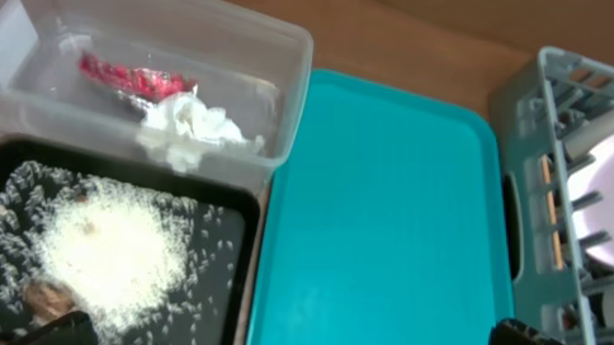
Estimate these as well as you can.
Input: From the camera, how far is pixel x=386, y=57?
[A] 0.274 m [B] 0.421 m [C] 0.645 m
Output: C
Input: Find the distance between pixel x=598, y=195 and the camera.
[A] 0.492 m [B] 0.235 m
Output: A
Input: Nearer to camera: pixel x=183, y=249, or pixel x=258, y=69?
[A] pixel x=183, y=249 [B] pixel x=258, y=69
Output: A
Input: Estimate the camera's range to pixel x=43, y=85.
[A] 0.467 m [B] 0.074 m [C] 0.137 m [D] 0.253 m
Output: A
